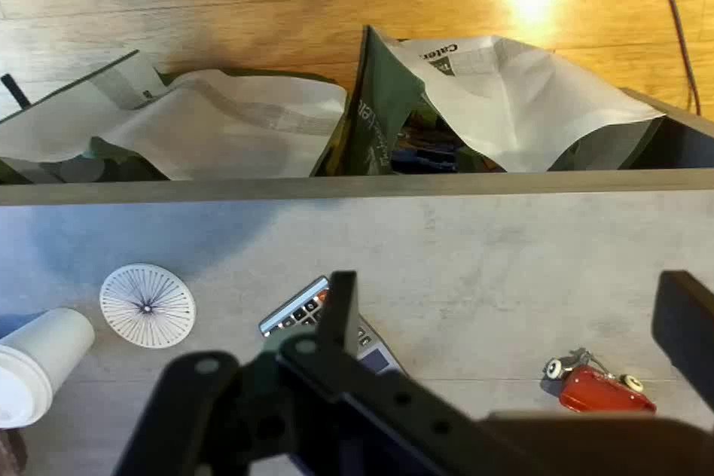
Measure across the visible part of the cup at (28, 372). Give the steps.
True size ≈ 8.4 cm
Edge pixels: (9, 333), (48, 410)
Apparent size = √((48 - 9)² + (410 - 333)²) = 86 px
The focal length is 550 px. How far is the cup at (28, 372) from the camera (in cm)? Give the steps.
Depth = focal length · true size / apparent size = 550 · 8.4 / 86 = 53.7 cm
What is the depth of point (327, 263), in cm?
57.9
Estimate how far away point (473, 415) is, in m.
0.646
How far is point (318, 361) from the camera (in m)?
0.111
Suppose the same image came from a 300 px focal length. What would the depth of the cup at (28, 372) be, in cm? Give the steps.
Depth = focal length · true size / apparent size = 300 · 8.4 / 86 = 29.3 cm
